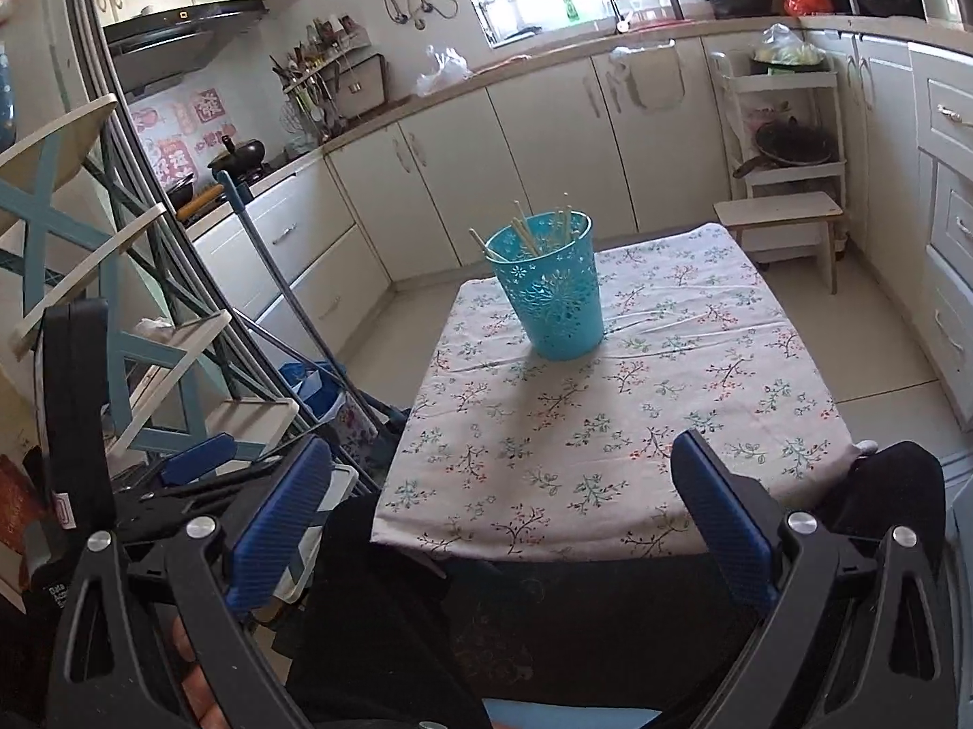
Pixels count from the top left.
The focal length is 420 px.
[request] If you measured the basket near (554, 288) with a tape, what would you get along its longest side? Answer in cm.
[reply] I make the basket near (554, 288) about 19.9 centimeters.
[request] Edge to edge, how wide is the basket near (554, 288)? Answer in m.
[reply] My estimate is 0.116 meters.
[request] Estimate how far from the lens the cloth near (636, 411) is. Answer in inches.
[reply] It's about 17.0 inches away.
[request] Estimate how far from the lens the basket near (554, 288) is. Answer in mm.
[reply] The basket near (554, 288) sits about 474 millimeters away.
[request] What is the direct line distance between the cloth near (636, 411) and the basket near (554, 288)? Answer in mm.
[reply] Somewhere around 165 millimeters.
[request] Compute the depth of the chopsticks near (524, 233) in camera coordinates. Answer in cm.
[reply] I'd estimate 54.7 centimeters.
